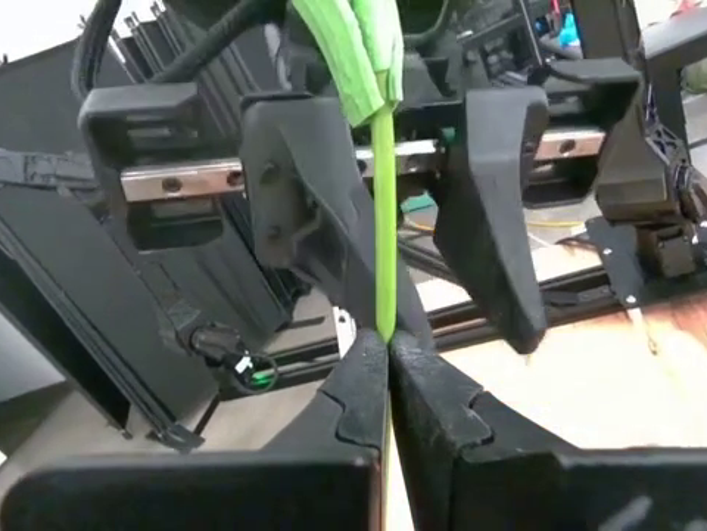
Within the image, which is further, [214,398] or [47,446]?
[47,446]

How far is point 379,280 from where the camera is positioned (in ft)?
0.34

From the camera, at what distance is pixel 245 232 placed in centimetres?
262.0

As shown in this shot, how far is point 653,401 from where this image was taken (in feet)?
1.39

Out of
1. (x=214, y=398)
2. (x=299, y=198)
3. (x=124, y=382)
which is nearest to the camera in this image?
(x=299, y=198)

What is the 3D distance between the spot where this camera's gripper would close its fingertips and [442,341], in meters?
0.52

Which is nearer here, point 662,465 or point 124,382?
point 662,465

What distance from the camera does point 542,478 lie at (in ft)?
0.13

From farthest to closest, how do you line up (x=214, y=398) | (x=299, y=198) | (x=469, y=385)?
1. (x=214, y=398)
2. (x=299, y=198)
3. (x=469, y=385)

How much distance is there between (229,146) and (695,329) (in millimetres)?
498

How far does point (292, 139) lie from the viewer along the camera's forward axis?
0.431 ft

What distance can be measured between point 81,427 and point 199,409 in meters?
1.04

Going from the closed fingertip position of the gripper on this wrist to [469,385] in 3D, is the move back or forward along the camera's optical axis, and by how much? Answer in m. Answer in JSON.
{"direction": "back", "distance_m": 0.033}

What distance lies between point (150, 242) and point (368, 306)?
3.70 inches

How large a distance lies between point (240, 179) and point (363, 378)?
100mm

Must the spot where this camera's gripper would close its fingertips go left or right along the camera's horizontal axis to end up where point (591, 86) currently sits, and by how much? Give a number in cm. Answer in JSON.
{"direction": "right", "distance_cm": 7.4}

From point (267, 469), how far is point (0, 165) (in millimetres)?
646

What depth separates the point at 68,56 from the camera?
76.97 inches

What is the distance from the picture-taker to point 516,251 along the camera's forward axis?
0.12 m

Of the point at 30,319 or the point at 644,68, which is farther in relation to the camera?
the point at 30,319

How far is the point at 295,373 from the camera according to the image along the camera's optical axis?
2.295 feet

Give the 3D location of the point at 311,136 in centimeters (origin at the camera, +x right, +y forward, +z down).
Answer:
(-1.2, 13.3, -3.6)

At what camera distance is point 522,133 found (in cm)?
14.3

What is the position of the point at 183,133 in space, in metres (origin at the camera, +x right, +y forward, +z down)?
(-0.053, 0.148, -0.041)

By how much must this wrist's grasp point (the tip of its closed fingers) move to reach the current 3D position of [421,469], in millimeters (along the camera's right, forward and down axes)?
(2, -33, 14)

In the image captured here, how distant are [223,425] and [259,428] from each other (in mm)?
256

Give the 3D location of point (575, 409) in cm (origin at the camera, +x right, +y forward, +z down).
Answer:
(21.1, 45.4, 13.7)
